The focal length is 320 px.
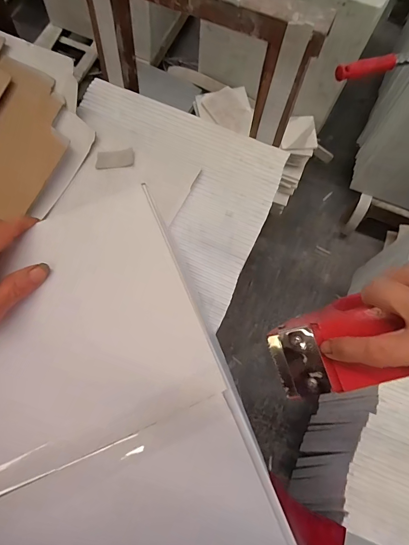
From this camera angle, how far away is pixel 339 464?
0.691 m

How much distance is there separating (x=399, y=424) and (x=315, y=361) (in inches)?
21.23

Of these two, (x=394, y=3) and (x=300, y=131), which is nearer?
(x=300, y=131)

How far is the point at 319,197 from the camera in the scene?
4.179 feet

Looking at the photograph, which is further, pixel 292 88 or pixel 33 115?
pixel 33 115

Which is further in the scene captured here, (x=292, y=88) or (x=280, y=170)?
(x=280, y=170)

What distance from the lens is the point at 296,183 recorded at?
3.129ft

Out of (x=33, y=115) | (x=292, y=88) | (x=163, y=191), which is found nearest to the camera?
(x=292, y=88)

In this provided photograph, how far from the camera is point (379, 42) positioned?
1527mm

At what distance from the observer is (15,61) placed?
0.633m

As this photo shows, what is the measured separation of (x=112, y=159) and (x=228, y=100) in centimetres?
44.8

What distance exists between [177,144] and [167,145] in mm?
21

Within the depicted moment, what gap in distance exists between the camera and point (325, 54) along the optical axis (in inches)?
33.87

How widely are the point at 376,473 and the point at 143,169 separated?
29.71 inches

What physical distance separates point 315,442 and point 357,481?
0.217m

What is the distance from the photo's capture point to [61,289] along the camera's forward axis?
0.955 ft

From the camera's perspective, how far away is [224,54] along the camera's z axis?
955 millimetres

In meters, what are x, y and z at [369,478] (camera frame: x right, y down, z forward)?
(0.322, 0.399, 0.643)

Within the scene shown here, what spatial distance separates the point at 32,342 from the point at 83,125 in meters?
0.505

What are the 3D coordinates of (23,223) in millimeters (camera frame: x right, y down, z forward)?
(-161, -44, 284)

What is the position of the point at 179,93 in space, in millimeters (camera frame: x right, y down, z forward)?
(-83, -599, 1056)

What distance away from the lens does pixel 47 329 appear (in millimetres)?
287

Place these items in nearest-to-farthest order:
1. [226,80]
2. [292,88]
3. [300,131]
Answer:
[292,88]
[300,131]
[226,80]
